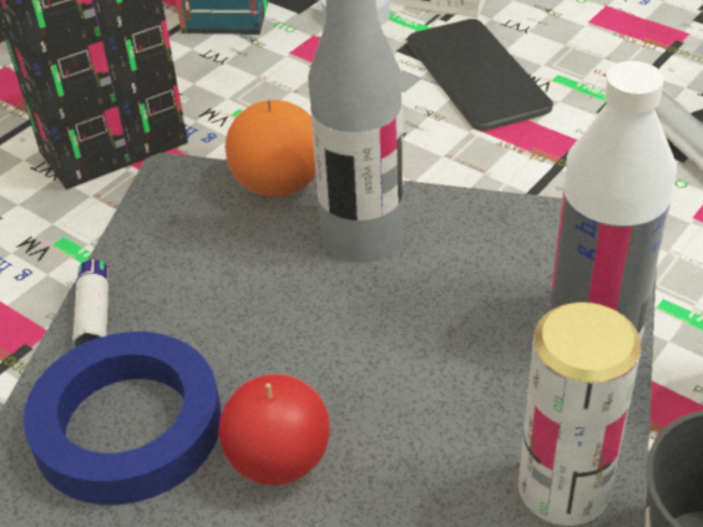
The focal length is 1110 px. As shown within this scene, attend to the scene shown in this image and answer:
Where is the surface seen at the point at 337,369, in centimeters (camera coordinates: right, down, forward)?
(-0.9, 6.8, 71.4)

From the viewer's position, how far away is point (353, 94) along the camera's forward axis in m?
0.687

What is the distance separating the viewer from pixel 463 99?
0.911 meters

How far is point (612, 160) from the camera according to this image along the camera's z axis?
60.8 centimetres

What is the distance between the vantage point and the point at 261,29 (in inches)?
39.87

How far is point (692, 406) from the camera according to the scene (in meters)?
0.681

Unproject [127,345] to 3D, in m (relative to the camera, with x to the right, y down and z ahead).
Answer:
(-0.141, 0.052, 0.705)

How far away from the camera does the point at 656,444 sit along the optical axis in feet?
1.868

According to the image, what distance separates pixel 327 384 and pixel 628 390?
8.66 inches

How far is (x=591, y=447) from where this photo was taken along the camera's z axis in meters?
0.567

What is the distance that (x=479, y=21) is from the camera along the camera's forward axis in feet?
3.267

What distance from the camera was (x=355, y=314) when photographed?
29.47 inches

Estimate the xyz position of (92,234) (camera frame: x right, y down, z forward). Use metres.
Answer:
(-0.190, -0.021, 0.821)
